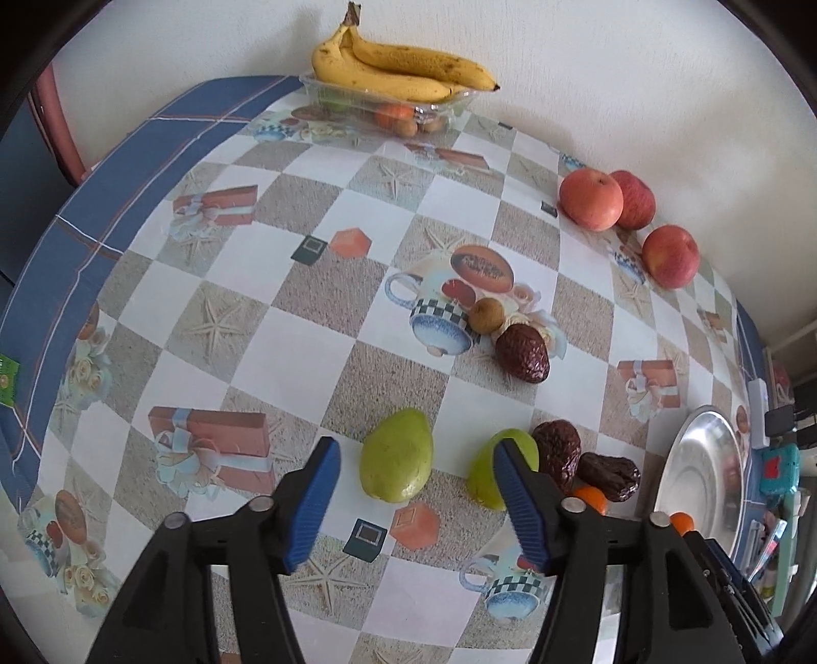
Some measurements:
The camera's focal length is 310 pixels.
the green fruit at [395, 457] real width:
4 cm.
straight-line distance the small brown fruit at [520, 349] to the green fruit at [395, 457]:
10 cm.
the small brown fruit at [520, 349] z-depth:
19 cm.
